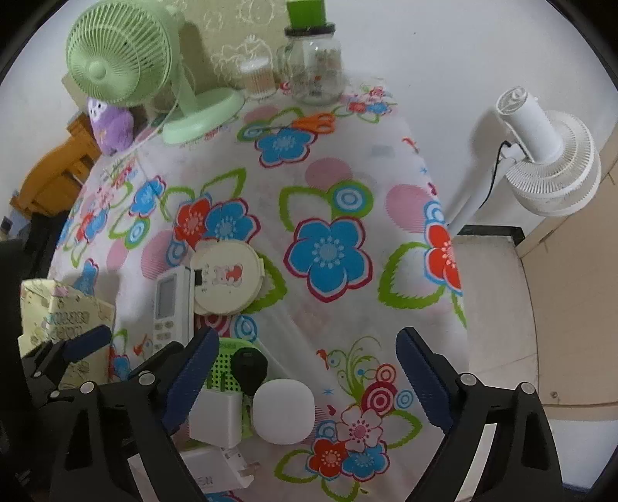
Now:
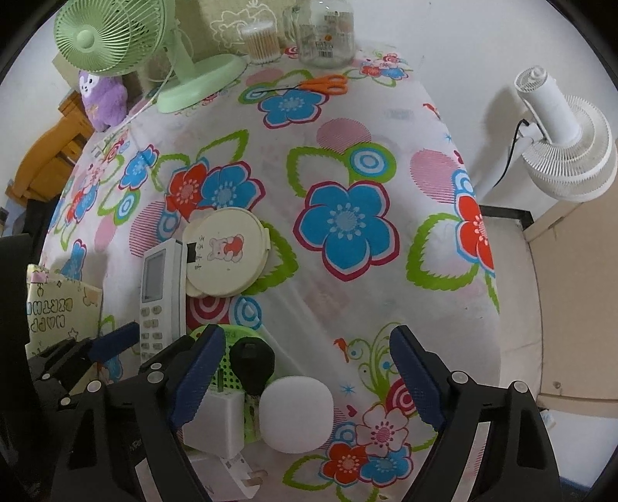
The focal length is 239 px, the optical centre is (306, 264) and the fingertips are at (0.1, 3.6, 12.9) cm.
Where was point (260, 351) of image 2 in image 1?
[256, 359]
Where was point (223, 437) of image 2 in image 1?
[224, 429]
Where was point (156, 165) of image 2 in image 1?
[164, 196]
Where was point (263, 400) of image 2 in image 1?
[256, 398]
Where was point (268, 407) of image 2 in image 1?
[261, 405]
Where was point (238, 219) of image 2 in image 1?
[238, 250]
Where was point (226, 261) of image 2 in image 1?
[228, 285]
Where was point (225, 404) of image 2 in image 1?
[227, 401]
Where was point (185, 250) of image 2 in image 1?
[193, 276]
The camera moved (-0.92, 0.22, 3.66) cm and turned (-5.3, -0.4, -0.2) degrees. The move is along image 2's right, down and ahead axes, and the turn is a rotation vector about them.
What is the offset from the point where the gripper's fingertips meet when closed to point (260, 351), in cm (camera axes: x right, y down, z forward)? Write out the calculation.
Same point in image 1: (256, 359)
Lens distortion: too large to triangulate
Estimated depth ~ 14.1 cm
Right of the camera ~ -3.0 cm
Down from the camera ~ 5.5 cm
Offset = (right, down, depth) - fingertips = (-3.0, 5.5, 14.1) - (0.1, 3.6, 12.9) = (-3.1, 1.9, 1.2) cm
Between the fingers? no
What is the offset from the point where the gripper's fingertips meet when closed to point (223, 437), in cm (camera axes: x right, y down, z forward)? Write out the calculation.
Same point in image 1: (224, 429)
Lens distortion: significant, but it mostly cancels in the depth
Corrected for the turn = (224, 429) rotated by (5.3, 0.4, 0.2) degrees = (230, 398)
Parallax in y = 398 - 437 = -39 px
Pixels from centre = 398 - 264 = 134 px
Depth = (focal length * move down - pixels from centre * move ahead) / parallax = (239 * 0.22 - 134 * 3.66) / (-39) = (52.58 - 490.44) / (-39) = -437.86 / (-39) = 11.2 cm
Right of the camera ~ -5.2 cm
Down from the camera ~ 10.8 cm
Offset = (right, down, depth) - fingertips = (-5.2, 10.8, 11.2) - (0.1, 3.6, 12.9) = (-5.3, 7.2, -1.7) cm
Between the fingers? no
